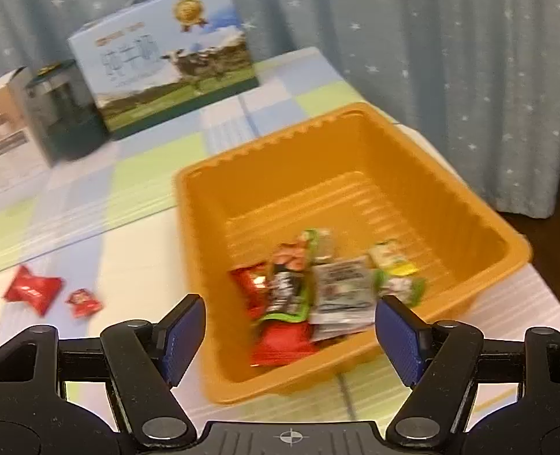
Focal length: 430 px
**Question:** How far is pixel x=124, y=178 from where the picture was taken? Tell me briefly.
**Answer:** I'd say 59.4 cm.

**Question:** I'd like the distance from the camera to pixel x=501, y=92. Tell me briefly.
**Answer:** It's 105.0 cm away.

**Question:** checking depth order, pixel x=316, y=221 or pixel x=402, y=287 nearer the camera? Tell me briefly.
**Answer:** That's pixel x=402, y=287.

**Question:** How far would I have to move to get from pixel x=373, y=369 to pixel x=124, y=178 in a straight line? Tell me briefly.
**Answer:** Looks like 45.4 cm.

